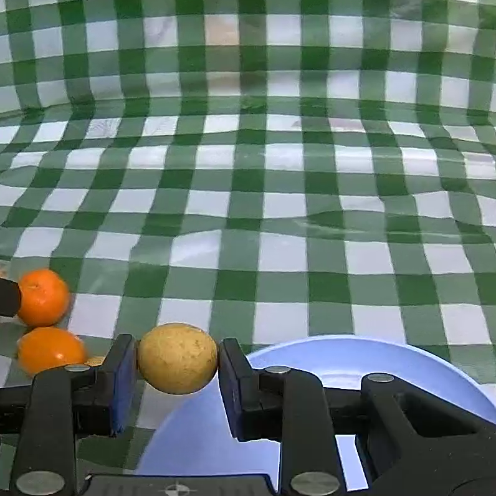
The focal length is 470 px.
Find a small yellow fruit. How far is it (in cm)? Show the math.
Position in the image: (177, 356)
Opposite edges: (177, 323), (177, 394)
Apparent span = 394 - 323 = 71 px
Physical span: about 2.2 cm
Depth = focal length * physical span / apparent span = 470 * 2.2 / 71 = 14.6 cm
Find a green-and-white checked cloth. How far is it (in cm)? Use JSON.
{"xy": [270, 81], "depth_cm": 45.2}
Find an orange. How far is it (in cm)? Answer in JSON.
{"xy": [45, 348], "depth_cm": 26.1}
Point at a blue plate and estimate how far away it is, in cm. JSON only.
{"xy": [194, 443], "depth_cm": 22.0}
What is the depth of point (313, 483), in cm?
5.6
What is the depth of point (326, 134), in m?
0.416
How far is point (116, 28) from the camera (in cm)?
44.8
